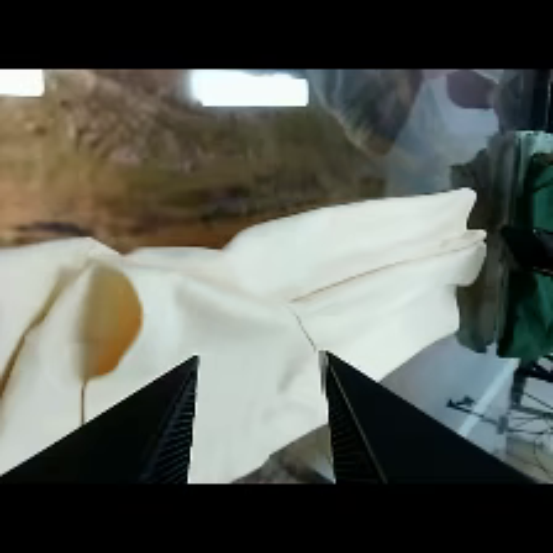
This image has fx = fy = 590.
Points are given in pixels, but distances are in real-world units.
Query: Pixel 504,188 to pixel 102,216, how far?
Result: The 3D distance between pixel 504,188 and pixel 102,216 comes to 29in.
Query: what depth is pixel 287,119 at
Result: In this image, the depth of pixel 287,119 is roughly 16in.
Query: From pixel 238,154, how far is pixel 396,166?
Result: Pixel 396,166 lies at a distance from pixel 238,154 of about 10in.
Query: Of the two, pixel 504,188 and pixel 151,191, which one is farther back?
Result: Of pixel 504,188 and pixel 151,191, the more remote from the camera is pixel 504,188.
Query: farther from camera: pixel 280,191 than pixel 396,166? Yes or no?
Result: No
Query: What's the straight distance from pixel 287,119 over to pixel 280,191?
Result: The distance separating pixel 287,119 and pixel 280,191 is roughly 2in.
Query: Is pixel 102,216 further back in the scene than pixel 238,154? Yes or no?
Result: No
